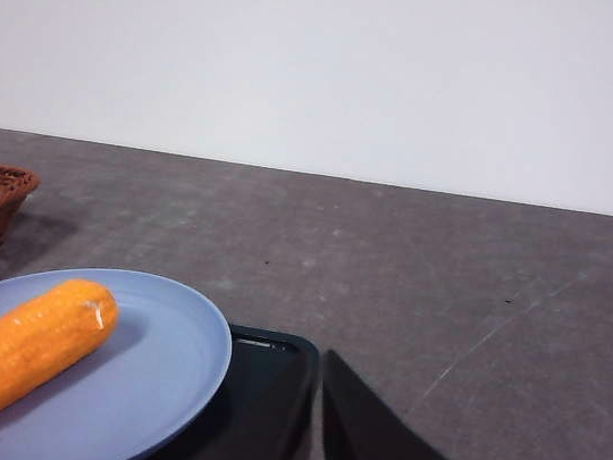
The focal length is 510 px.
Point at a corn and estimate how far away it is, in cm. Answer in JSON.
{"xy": [21, 352], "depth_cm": 27.8}
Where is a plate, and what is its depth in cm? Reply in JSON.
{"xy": [157, 398], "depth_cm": 30.5}
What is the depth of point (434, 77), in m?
0.668
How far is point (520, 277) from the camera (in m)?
0.512
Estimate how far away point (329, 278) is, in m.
0.474
